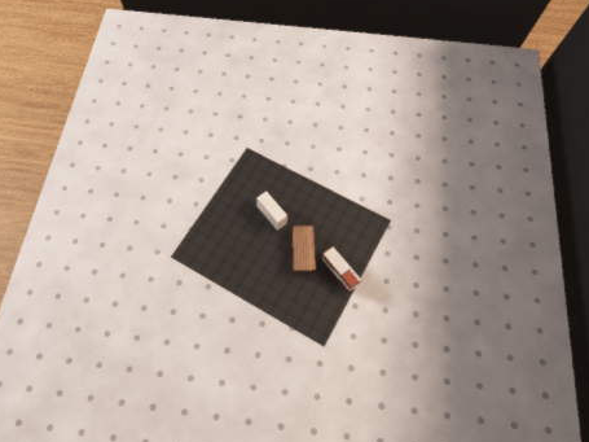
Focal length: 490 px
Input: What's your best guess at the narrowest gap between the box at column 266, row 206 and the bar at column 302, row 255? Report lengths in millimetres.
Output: Roughly 16 mm.
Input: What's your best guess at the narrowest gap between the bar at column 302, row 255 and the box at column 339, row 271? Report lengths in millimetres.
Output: Roughly 13 mm.
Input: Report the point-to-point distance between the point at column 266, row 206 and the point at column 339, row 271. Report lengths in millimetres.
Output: Roughly 157 mm.
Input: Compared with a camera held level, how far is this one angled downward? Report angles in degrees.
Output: Roughly 67 degrees.
